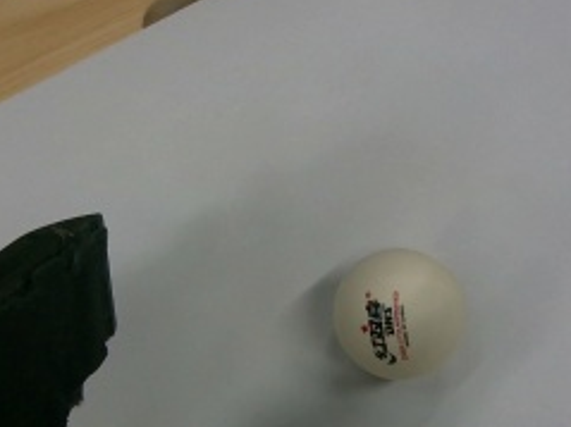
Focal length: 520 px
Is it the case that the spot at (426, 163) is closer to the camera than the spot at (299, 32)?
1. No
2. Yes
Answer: 2
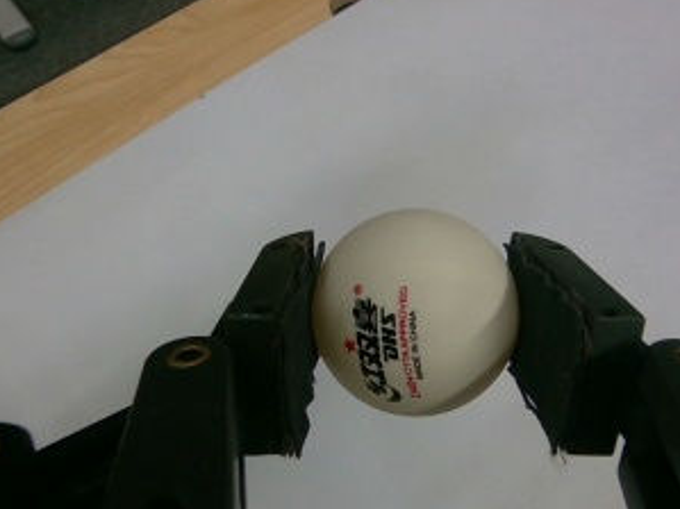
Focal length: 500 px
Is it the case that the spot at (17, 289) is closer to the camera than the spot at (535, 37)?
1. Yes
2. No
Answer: 1
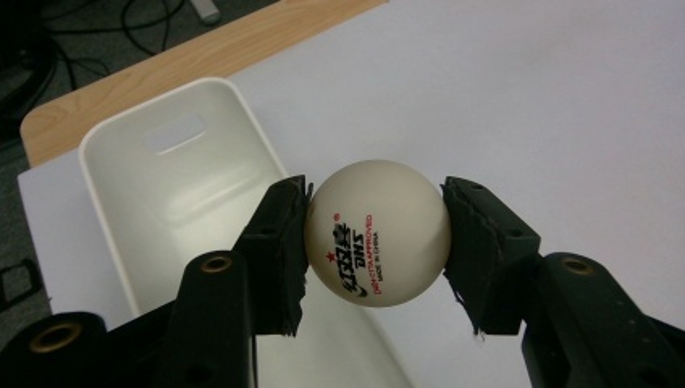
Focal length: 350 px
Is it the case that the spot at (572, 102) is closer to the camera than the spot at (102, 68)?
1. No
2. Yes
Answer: 2
